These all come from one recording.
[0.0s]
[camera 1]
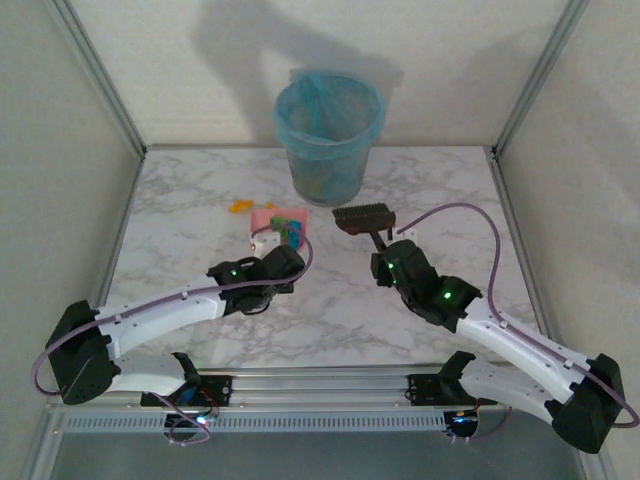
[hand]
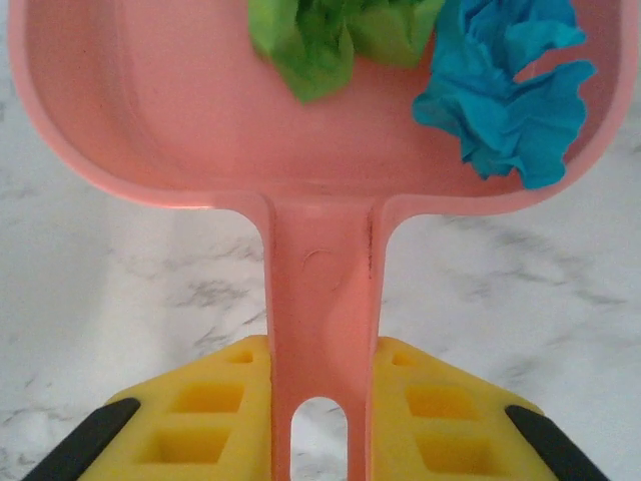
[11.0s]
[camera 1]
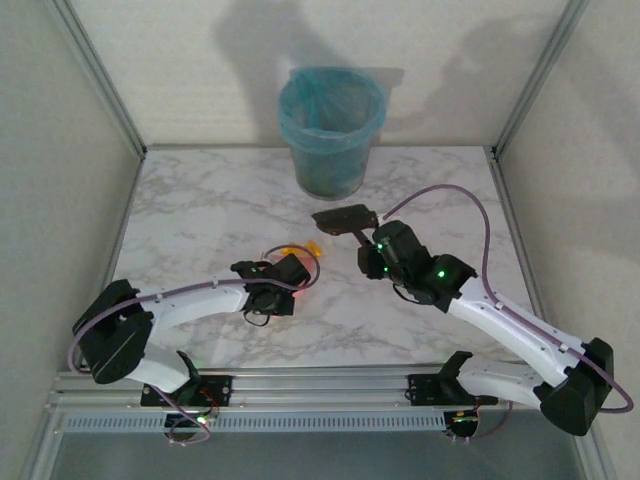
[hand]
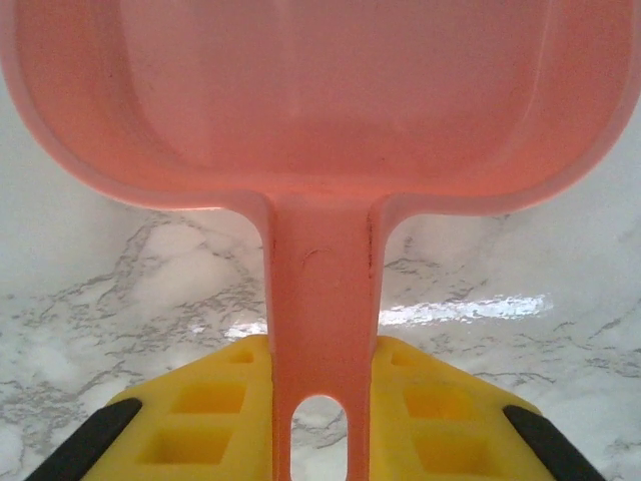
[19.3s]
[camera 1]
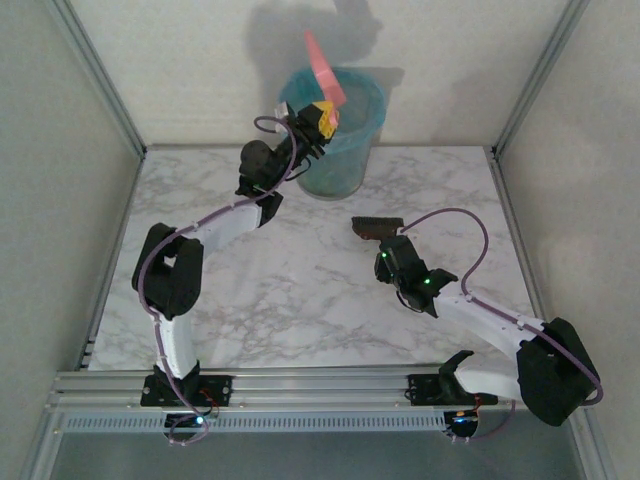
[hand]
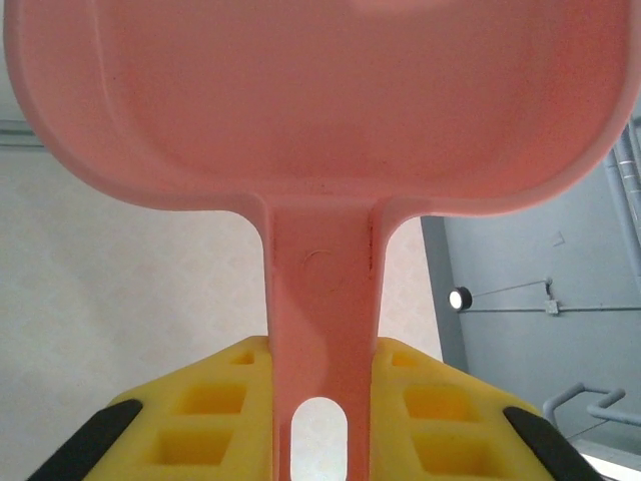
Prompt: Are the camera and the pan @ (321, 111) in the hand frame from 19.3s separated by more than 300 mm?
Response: No

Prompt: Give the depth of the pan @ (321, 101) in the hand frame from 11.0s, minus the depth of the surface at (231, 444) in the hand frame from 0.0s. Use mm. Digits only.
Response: 57

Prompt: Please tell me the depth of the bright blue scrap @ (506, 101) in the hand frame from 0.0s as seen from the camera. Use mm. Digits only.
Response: 91

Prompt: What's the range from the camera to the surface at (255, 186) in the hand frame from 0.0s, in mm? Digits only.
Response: 116

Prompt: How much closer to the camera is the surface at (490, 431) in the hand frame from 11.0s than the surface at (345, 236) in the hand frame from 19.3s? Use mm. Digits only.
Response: 24

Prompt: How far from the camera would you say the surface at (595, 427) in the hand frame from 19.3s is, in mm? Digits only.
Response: 1789

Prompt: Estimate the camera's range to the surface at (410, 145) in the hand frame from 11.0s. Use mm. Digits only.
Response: 115

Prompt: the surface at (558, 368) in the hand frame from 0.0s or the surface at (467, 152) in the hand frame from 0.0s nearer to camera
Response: surface at (467, 152) in the hand frame from 0.0s

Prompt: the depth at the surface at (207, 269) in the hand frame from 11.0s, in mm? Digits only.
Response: 127

